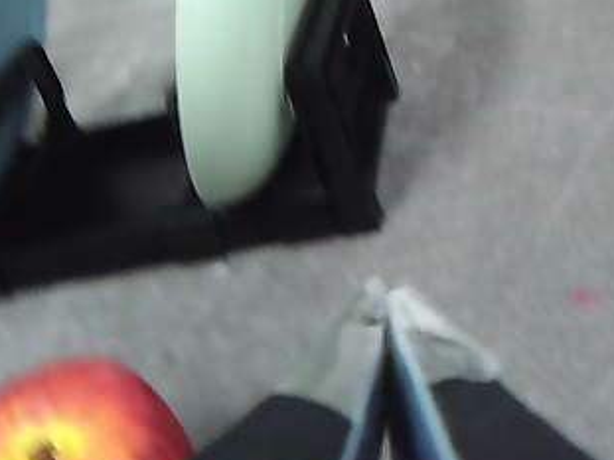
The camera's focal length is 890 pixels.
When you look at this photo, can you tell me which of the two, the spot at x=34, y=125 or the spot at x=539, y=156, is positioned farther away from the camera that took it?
the spot at x=34, y=125
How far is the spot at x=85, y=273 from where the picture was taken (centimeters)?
41.9cm
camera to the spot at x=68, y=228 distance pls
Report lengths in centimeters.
45.1cm
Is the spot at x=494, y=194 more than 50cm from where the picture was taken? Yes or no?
no
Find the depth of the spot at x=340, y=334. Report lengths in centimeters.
11.6cm
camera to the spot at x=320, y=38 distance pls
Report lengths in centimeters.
34.7cm
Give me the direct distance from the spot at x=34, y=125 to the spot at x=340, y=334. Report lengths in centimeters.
41.4cm
